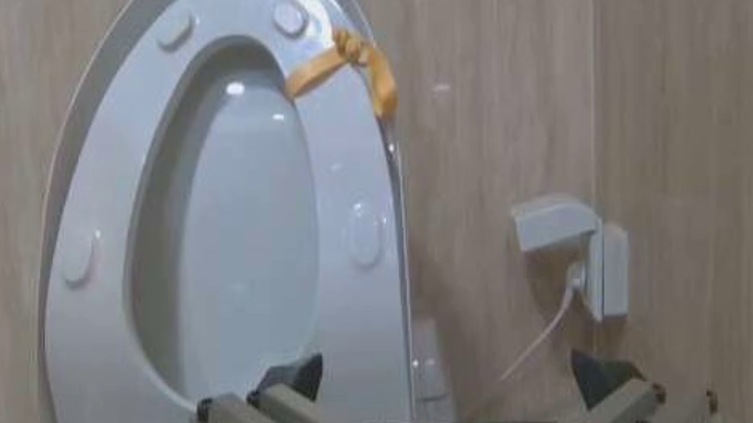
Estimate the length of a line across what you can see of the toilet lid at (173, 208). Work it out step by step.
Real size ≈ 38.4 cm
Edges: (43, 236), (398, 160)
Size in pixels = √((398 − 43)² + (236 − 160)²) = 363 px
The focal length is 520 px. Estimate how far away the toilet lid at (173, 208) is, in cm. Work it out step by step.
Distance from the camera = focal length × real size ÷ size in pixels = 520 × 38.4 ÷ 363 = 55.0 cm
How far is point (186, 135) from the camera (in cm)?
57.4
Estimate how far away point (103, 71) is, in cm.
57.5
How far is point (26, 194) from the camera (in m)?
0.82
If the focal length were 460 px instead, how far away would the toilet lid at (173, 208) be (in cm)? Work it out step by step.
Distance from the camera = focal length × real size ÷ size in pixels = 460 × 38.4 ÷ 363 = 48.7 cm
